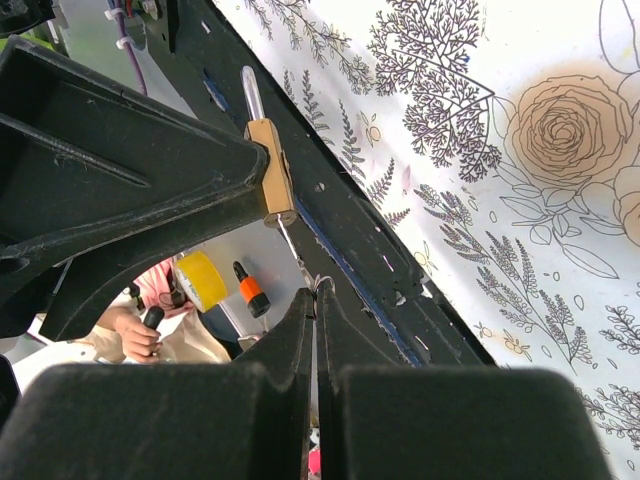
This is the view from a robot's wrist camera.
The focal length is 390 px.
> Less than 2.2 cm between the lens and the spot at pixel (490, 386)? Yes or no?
no
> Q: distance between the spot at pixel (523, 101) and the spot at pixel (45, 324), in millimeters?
approximately 209 mm
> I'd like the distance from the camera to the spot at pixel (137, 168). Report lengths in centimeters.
approximately 12.2 cm
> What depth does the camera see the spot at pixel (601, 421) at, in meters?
approximately 0.177 m
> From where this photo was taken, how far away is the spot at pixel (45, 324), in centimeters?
approximately 16.7 cm
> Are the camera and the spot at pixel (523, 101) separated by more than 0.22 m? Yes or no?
no
